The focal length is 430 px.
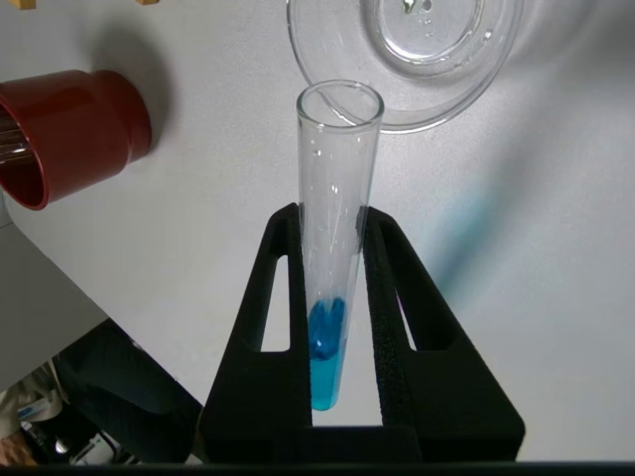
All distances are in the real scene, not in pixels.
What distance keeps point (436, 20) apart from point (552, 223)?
0.11 metres

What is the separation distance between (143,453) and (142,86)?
1.33m

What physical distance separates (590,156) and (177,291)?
1.134 ft

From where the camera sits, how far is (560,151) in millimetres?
186

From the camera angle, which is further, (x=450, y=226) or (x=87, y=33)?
(x=87, y=33)

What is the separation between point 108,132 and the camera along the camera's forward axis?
0.918 ft

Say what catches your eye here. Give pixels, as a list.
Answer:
- clear glass container [473,86]

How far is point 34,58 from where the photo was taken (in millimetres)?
354

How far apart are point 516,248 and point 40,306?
0.80 meters

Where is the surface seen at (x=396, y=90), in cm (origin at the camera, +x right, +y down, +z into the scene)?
(3.8, -7.2, 21.0)

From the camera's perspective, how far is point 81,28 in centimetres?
30.5

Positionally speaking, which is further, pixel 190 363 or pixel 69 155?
pixel 190 363

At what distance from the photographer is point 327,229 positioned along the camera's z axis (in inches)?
4.57

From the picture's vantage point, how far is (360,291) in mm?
282

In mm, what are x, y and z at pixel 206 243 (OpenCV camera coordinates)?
(-92, 5, 348)

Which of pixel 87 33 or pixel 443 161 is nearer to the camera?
pixel 443 161

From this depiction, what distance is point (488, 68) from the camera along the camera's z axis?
0.18 m

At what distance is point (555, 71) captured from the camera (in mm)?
174
